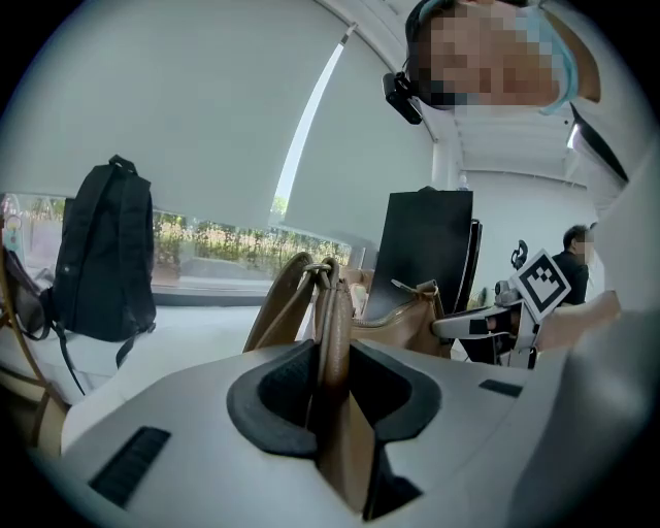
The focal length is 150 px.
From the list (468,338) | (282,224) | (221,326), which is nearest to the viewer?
(468,338)

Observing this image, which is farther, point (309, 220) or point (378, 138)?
point (378, 138)

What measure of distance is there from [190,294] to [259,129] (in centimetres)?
71.9

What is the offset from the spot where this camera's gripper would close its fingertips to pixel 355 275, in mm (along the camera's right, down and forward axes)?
(127, 22, 757)

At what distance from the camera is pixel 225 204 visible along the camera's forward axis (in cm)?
49.2

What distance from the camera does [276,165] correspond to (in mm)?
570

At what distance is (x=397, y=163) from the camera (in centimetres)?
109.6

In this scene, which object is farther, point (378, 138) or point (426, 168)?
point (426, 168)

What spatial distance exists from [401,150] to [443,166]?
108.6cm

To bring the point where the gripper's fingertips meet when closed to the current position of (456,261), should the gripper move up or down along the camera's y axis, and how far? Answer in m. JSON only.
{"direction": "up", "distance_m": 0.057}

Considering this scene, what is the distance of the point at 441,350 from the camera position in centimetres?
18.0

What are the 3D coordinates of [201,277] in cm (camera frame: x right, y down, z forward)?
(-63.1, 7.5, 62.8)

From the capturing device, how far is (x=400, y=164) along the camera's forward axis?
1.131m

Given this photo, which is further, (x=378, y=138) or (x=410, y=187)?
(x=410, y=187)

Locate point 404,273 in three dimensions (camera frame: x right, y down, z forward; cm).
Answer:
(29.6, 4.6, 59.2)

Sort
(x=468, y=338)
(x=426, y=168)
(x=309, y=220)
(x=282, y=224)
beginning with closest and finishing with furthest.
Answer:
(x=468, y=338) < (x=282, y=224) < (x=309, y=220) < (x=426, y=168)

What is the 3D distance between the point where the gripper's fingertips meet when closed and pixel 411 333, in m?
0.124

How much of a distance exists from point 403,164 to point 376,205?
0.593 metres

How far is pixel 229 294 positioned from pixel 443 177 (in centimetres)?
251.7

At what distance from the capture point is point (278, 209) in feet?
2.071

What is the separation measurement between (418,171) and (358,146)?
0.995 meters

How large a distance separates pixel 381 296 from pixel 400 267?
153 millimetres

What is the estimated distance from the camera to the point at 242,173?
497 millimetres

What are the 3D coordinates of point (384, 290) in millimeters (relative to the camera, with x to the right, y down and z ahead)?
(230, 121, 651)

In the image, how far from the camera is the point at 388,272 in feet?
2.115

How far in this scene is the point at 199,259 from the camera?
610mm

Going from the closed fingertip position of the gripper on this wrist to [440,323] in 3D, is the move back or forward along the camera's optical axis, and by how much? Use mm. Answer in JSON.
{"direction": "forward", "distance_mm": 65}
